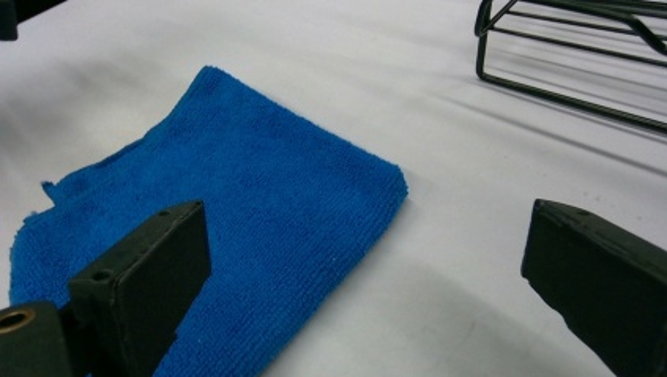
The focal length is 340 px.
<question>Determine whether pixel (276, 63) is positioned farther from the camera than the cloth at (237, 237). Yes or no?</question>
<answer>Yes.</answer>
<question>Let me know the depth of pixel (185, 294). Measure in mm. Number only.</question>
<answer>79</answer>
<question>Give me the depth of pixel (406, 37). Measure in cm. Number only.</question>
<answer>25.1</answer>
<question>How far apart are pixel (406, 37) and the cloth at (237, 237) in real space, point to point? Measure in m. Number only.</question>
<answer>0.189</answer>
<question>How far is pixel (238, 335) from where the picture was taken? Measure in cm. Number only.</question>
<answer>13.3</answer>
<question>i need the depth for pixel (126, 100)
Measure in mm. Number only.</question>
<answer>276</answer>
